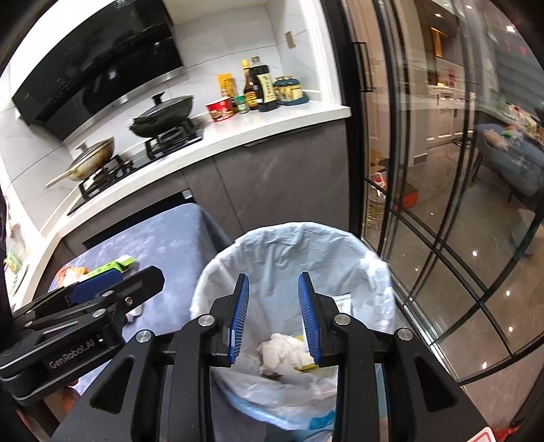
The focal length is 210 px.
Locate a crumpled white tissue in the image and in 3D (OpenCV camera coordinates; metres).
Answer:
(281, 354), at (0.015, 0.250, 0.368)

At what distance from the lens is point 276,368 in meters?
0.350

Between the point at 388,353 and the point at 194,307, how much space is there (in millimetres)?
226

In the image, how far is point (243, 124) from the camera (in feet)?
2.329

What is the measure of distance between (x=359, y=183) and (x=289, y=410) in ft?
3.076

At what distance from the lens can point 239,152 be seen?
2.198 ft

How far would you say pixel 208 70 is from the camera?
86.7cm

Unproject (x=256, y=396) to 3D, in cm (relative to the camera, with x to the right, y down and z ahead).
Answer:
(-1.6, 15.9, 15.2)

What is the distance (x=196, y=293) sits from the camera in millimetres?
248

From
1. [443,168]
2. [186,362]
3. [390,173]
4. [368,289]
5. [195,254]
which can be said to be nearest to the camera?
[186,362]

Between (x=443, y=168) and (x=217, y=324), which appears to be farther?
(x=443, y=168)

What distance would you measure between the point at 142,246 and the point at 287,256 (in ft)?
1.010

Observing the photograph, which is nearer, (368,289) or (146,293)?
(146,293)

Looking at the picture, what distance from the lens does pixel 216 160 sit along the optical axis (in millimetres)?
663

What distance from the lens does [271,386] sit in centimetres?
16.2

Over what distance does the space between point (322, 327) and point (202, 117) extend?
1221 millimetres

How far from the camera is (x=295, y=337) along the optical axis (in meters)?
0.394

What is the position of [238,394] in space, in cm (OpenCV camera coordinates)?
(-3.4, 16.2, 15.7)
